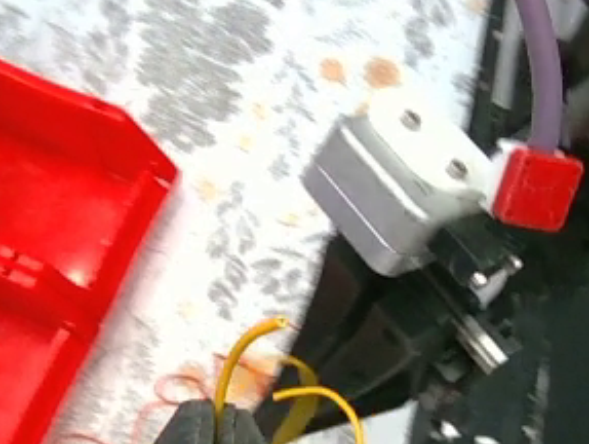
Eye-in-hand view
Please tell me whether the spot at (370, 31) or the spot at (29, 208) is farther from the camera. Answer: spot at (370, 31)
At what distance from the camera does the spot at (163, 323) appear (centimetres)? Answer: 54.5
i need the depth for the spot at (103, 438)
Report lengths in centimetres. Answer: 51.0
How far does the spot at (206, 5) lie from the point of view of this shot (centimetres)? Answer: 64.8
